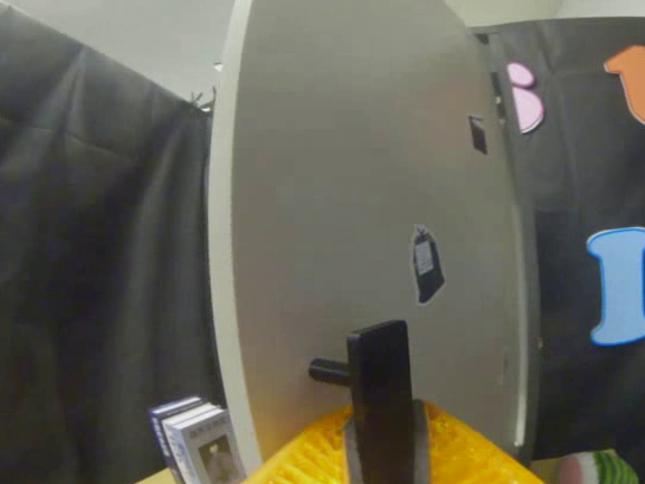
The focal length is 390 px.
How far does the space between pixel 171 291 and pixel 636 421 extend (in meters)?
1.245

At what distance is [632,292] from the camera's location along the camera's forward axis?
2.063 feet

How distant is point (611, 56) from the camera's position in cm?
65.1

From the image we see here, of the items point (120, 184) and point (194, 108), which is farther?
point (194, 108)

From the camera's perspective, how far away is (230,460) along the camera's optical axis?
0.759m

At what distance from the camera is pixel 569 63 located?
0.724 meters

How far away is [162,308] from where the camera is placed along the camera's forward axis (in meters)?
0.965

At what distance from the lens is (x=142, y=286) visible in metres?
0.942

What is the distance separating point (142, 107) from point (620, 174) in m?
1.295

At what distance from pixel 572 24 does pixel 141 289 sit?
4.571ft

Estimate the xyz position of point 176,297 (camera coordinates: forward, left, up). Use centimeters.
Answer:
(100.2, 40.3, -16.8)

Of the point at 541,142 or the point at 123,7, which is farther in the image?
the point at 123,7

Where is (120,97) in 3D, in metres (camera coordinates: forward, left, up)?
(0.956, 0.618, 0.474)

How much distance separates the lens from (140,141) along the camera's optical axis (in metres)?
1.021

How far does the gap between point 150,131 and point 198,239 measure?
40.4cm

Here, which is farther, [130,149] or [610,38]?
[130,149]

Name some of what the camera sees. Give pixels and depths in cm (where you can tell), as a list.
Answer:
- orange basket (318,470): 9.0 cm
- white cabinet door (366,198)
- watermelon-slice toy (600,479)
- boxes (198,444): 69.0 cm

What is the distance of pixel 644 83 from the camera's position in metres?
0.602
